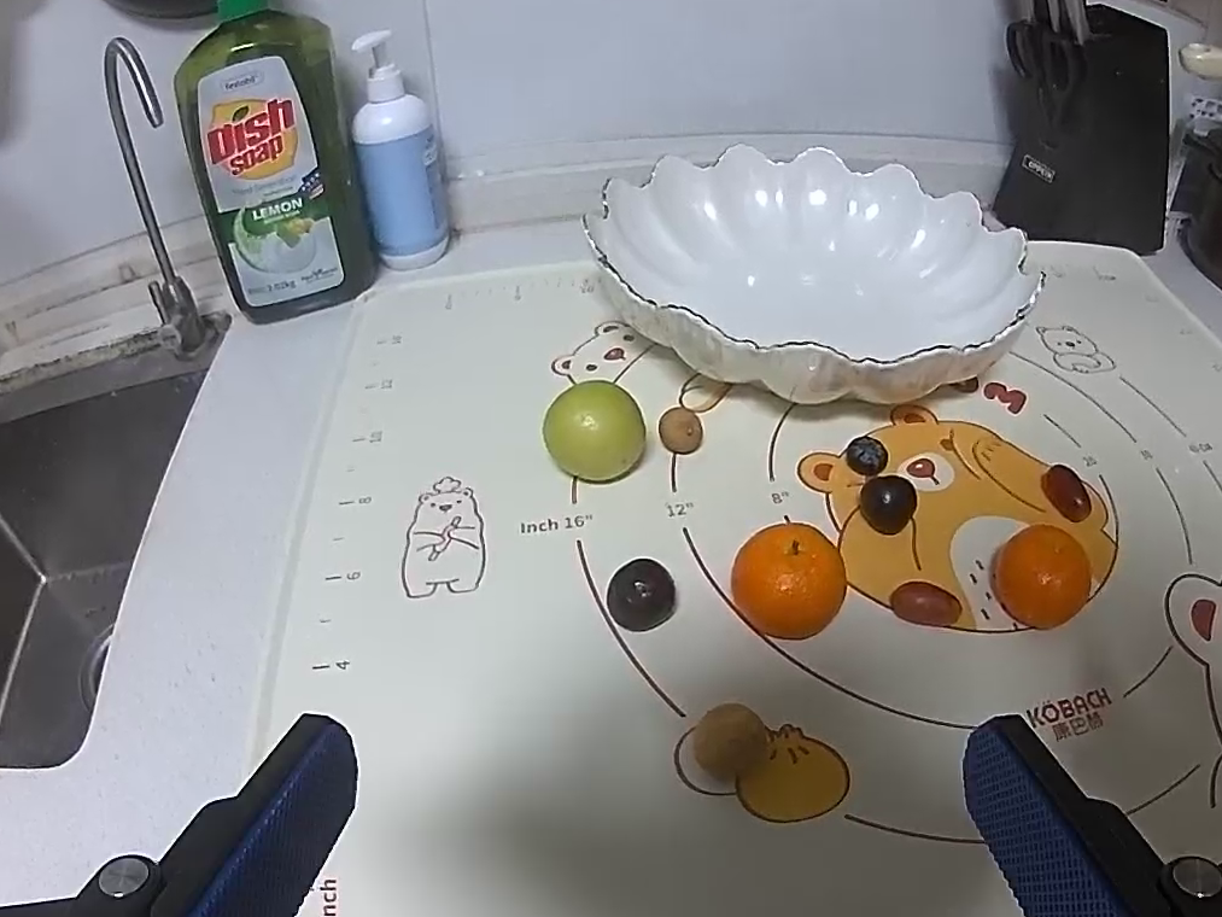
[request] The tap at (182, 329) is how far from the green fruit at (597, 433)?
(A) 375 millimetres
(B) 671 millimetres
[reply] (A)
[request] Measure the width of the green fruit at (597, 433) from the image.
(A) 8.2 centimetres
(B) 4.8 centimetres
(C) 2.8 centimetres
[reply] (B)
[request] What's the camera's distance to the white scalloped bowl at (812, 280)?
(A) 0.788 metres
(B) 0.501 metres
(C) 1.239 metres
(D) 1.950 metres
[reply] (B)
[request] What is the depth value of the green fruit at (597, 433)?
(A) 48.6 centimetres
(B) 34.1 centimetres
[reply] (B)
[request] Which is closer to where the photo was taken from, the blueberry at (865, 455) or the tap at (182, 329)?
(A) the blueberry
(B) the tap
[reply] (A)
